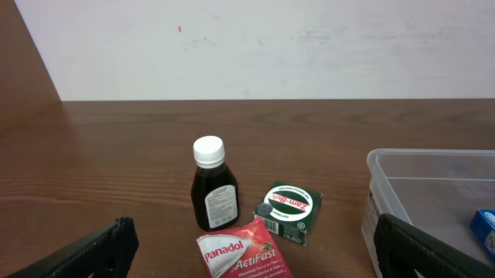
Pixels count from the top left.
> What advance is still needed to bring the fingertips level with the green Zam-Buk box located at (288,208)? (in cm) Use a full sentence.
The approach-axis offset between the TCP and the green Zam-Buk box is 14.9 centimetres.
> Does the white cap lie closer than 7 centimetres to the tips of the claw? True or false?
False.
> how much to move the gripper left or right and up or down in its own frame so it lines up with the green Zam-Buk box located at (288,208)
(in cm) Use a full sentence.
The in-plane displacement from the gripper axis to the green Zam-Buk box located at (288,208) amounts to 4.3 centimetres right and 12.2 centimetres down.
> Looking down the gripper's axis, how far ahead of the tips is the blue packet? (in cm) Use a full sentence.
Only counting the approach direction, the blue packet is forward of the fingertip plane by 12.1 centimetres.
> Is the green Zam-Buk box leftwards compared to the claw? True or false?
False.
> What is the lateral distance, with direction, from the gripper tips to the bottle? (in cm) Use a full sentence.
The sideways correction needed to align the end effector with the bottle is 3.7 centimetres left.
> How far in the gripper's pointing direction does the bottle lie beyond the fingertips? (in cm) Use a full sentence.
For the fingertips to be even with the bottle, the arm must advance 13.7 centimetres.
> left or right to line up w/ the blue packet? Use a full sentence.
Measured against the claw, the blue packet lies right.
